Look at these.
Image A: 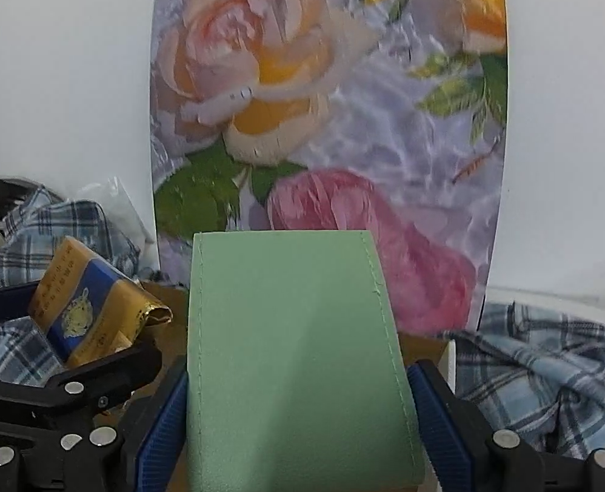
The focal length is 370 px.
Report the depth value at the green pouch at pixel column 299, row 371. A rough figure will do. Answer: 4 in
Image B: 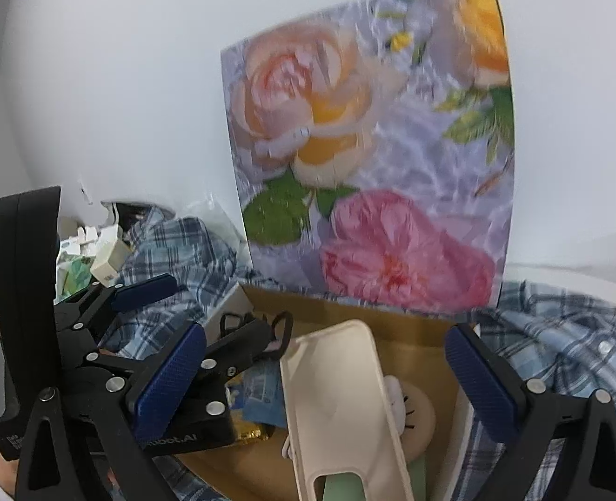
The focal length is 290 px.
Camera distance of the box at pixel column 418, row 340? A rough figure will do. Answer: 9 in
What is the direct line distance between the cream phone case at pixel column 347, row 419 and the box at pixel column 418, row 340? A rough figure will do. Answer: 4 in
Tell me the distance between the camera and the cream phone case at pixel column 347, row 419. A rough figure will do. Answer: 6 in
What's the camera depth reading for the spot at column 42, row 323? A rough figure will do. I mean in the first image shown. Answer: 6 in
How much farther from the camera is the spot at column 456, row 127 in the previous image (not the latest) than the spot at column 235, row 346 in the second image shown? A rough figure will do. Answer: 3 in
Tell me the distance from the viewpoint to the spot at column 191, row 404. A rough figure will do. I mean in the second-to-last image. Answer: 4 in
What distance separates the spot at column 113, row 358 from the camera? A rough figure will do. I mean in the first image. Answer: 5 in
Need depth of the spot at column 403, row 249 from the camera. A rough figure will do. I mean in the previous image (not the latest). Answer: 10 in
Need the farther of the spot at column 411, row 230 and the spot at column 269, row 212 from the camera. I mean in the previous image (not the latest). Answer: the spot at column 269, row 212
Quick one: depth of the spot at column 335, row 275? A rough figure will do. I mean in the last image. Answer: 12 in
